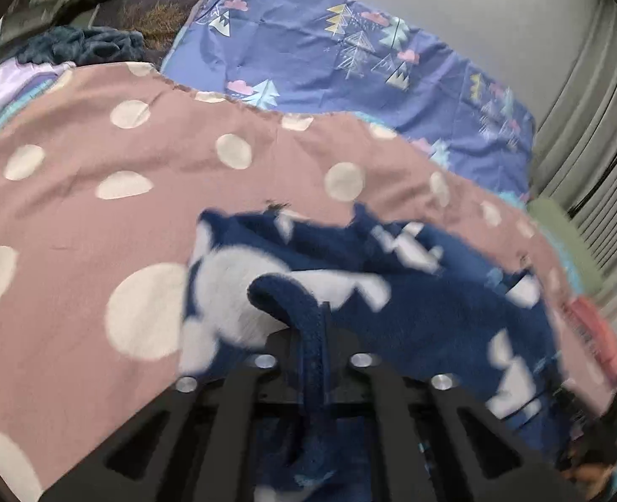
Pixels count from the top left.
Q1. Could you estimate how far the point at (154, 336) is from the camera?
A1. 12.9 centimetres.

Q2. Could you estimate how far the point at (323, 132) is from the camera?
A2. 46.2 centimetres.

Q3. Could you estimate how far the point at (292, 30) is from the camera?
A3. 56.8 centimetres.

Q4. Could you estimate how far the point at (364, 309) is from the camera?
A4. 14.5 centimetres.

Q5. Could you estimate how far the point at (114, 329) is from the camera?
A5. 12.0 centimetres.

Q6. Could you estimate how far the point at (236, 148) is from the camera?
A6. 38.6 centimetres.

